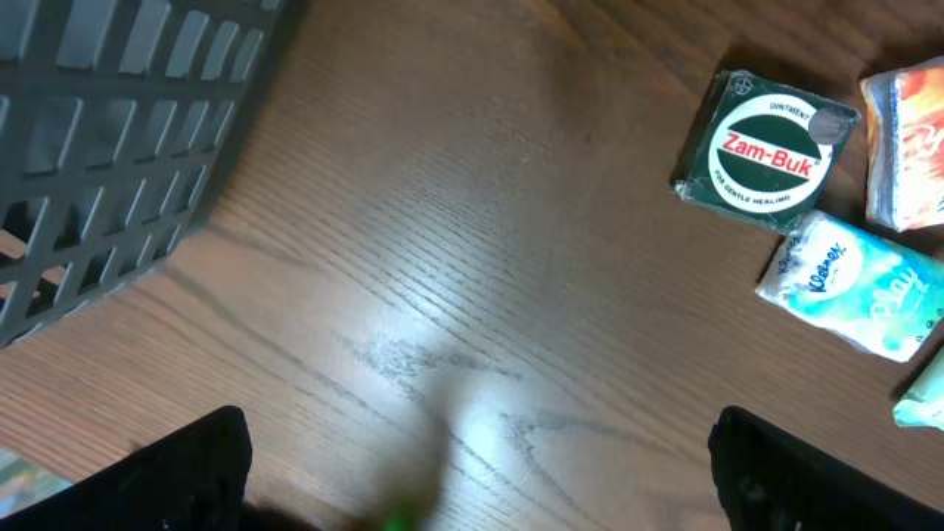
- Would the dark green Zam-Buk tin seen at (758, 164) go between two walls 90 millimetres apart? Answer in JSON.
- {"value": true}
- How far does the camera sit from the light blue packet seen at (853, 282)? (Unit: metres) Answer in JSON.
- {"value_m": 0.233}
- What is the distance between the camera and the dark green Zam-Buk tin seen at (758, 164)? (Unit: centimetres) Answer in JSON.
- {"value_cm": 23.0}
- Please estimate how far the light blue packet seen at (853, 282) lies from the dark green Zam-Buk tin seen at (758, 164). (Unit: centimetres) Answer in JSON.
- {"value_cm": 7.5}
